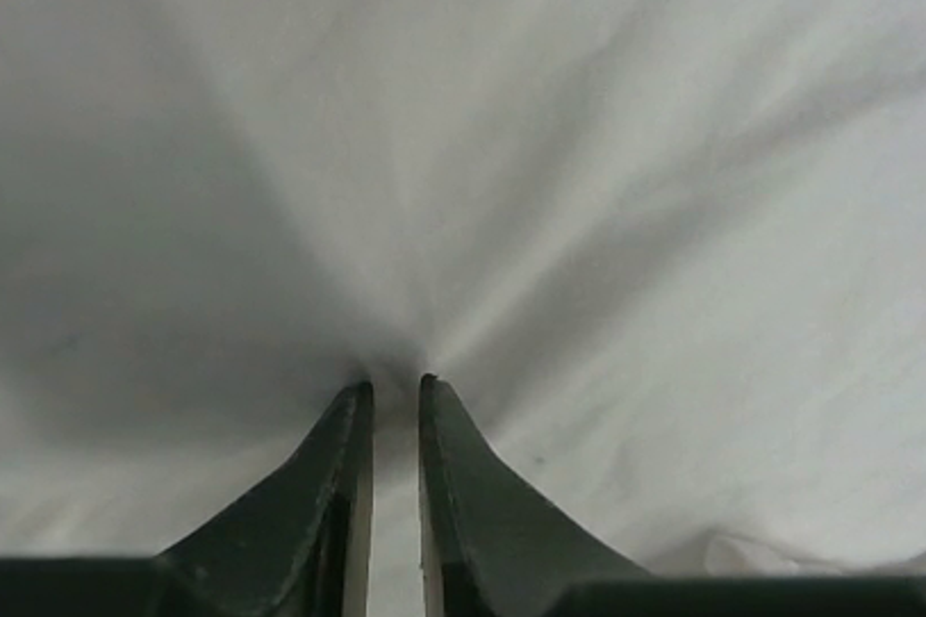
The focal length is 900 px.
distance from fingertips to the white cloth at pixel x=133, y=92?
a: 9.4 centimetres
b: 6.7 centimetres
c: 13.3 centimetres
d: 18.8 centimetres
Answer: b
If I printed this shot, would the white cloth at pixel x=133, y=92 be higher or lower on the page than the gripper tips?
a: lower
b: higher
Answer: b
